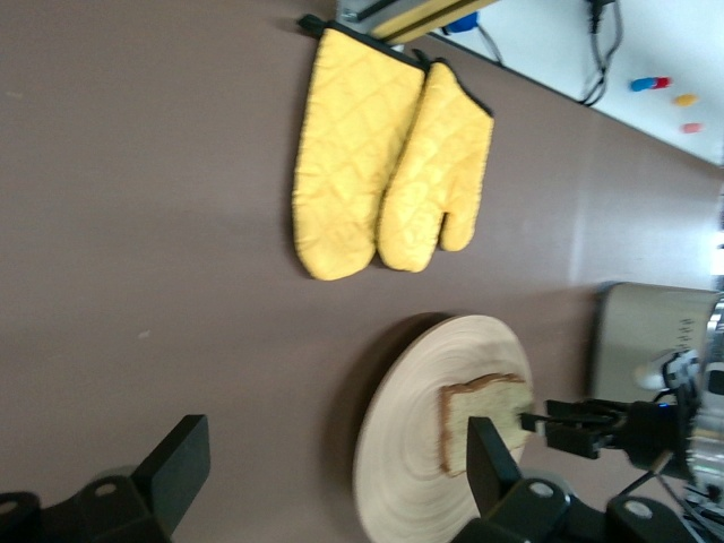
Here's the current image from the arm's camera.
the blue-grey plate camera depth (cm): can't see any blue-grey plate
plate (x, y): x=412, y=454
